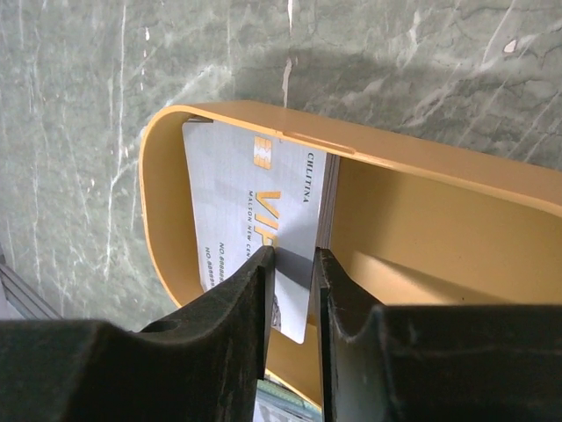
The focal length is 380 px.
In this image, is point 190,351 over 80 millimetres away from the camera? No
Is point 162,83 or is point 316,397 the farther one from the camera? Point 162,83
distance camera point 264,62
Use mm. 168 millimetres
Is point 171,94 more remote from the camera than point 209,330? Yes
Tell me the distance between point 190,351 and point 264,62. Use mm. 145 millimetres
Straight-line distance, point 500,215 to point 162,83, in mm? 186 millimetres
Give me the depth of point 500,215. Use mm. 118 millimetres
